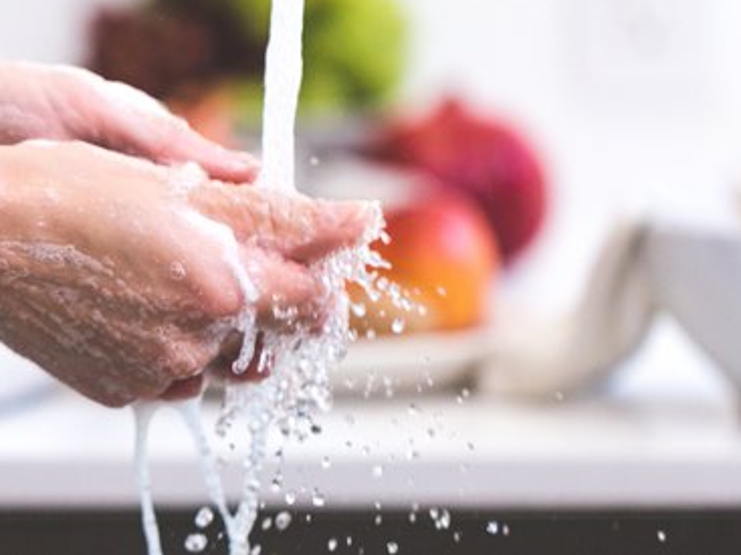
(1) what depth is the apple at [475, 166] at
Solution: 1.95 metres
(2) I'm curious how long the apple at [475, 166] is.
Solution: 0.11 metres
